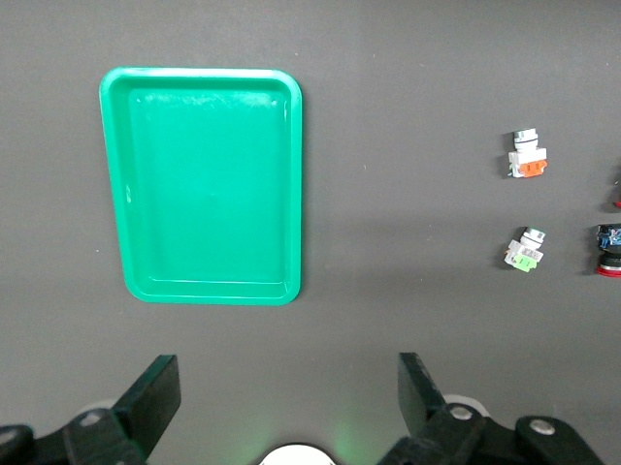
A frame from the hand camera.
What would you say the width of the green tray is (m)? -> 0.261
